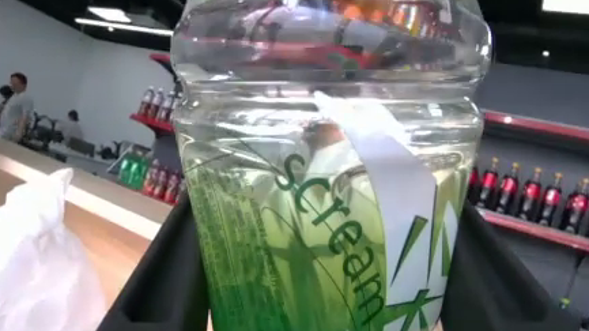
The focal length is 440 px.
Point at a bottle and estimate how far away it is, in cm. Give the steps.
Pixel: (578, 199)
Opposite edges: (568, 232), (585, 179)
Size in the image = sqrt((585 - 568)^2 + (232 - 179)^2) = 56 px
Real size ≈ 21.6 cm
Depth = focal length * real size / size in the image = 440 * 21.6 / 56 = 169.7 cm
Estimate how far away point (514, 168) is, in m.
1.791
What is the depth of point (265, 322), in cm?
8.6
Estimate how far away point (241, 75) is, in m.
0.081
